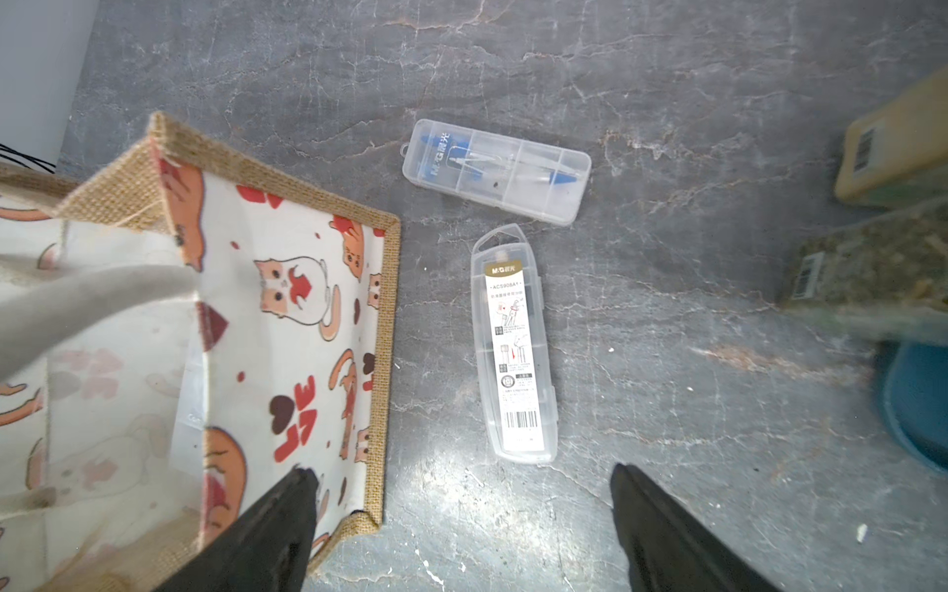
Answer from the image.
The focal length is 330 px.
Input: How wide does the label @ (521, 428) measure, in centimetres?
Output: 2.4
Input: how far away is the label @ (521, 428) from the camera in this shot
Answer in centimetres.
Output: 20.6
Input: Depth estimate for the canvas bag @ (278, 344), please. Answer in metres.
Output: 0.157
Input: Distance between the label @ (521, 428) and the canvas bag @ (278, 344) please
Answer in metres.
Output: 0.144
